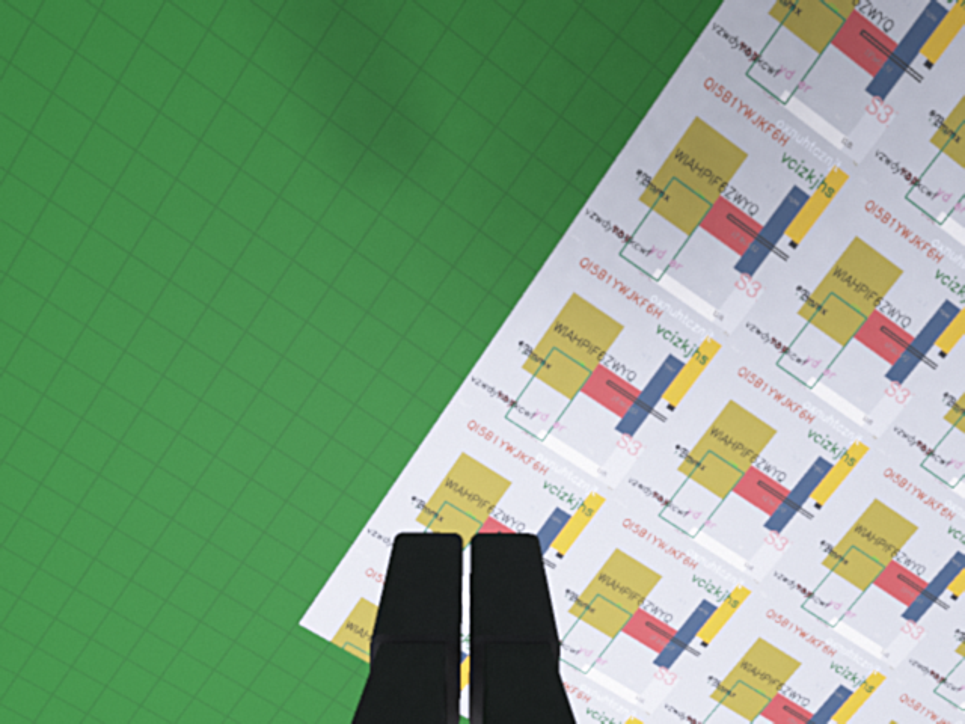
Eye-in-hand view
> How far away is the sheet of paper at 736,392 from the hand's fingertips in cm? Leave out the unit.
12.1
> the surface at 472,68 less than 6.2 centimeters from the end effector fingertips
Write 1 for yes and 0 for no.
0
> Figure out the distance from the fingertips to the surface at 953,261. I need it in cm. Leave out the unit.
16.6
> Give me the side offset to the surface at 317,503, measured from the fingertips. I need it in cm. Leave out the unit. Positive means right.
-4.3
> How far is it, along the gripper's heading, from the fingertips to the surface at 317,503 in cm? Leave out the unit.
9.3
